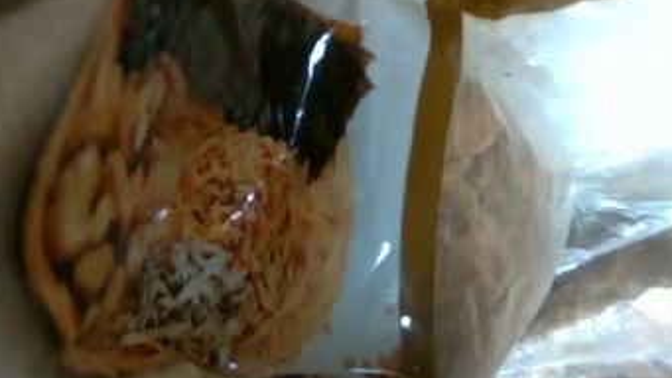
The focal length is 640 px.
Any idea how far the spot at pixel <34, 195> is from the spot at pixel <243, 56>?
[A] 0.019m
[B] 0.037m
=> [B]
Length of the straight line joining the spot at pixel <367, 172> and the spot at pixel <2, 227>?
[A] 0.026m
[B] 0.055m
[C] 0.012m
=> [B]
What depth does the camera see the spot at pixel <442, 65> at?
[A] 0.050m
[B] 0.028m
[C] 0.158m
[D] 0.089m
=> [D]
